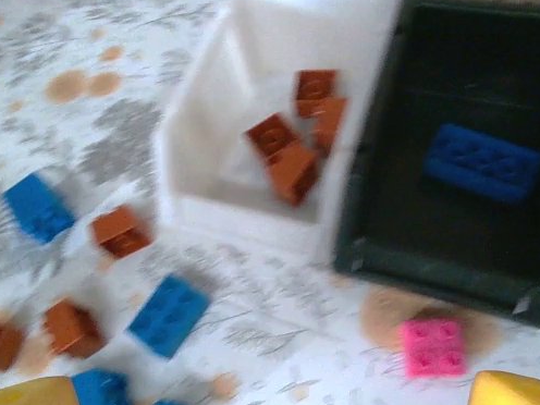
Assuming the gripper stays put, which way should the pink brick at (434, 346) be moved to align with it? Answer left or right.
left
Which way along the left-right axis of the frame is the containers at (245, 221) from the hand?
left
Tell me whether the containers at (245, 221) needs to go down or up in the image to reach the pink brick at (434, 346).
down
